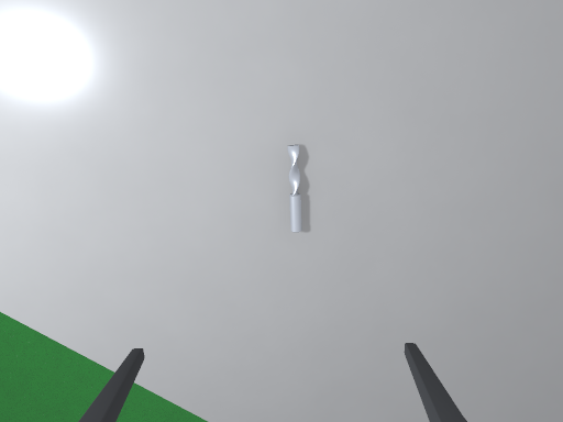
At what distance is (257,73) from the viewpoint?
1.210 feet

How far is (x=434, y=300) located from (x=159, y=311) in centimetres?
29.5

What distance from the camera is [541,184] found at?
0.40 meters

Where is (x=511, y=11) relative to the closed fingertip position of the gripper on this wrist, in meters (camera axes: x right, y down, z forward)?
(0.195, -0.222, 0.179)

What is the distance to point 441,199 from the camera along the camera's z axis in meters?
0.40

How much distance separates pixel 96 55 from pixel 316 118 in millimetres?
202

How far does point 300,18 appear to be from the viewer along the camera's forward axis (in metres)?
0.35

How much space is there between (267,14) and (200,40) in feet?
0.20

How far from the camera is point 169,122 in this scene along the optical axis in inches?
15.18

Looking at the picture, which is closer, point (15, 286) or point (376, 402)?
point (15, 286)

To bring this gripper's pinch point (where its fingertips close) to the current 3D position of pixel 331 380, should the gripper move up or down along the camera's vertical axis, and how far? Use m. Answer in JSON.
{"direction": "down", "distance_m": 0.139}

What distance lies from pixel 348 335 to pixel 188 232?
206mm

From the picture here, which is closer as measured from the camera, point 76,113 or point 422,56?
point 422,56

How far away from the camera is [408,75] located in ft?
1.20

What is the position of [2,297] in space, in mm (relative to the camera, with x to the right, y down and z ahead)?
(-303, 94, 454)

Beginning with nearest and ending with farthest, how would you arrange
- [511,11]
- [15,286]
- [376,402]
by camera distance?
[511,11], [15,286], [376,402]

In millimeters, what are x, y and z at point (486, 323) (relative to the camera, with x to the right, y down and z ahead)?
(220, 121, 448)

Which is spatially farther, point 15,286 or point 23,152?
point 15,286

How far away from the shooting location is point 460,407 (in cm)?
48.6

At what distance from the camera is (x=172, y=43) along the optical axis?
1.190ft

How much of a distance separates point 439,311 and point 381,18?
29.7 cm

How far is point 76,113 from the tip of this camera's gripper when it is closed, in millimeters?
321

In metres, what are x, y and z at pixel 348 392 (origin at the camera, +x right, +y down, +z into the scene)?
(0.077, 0.211, 0.484)

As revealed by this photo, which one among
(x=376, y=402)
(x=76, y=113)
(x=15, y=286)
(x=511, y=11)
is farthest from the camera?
(x=376, y=402)

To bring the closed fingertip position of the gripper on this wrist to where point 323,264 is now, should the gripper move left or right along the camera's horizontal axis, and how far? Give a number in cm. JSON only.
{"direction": "right", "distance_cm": 4.7}

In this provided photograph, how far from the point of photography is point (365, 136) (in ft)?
1.26

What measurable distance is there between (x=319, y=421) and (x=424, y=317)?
0.602ft
